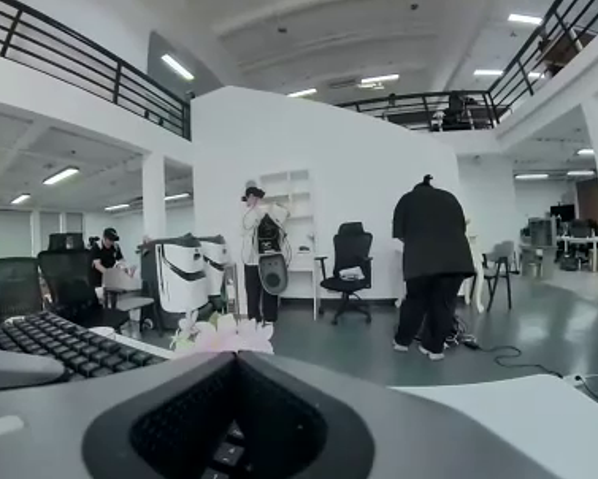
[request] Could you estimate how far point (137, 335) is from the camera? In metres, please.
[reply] Approximately 2.08m.
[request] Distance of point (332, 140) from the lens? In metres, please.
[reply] Approximately 3.10m.
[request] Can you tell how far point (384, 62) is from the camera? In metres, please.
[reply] Approximately 5.63m.
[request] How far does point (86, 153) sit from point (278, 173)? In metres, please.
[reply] Approximately 3.06m.
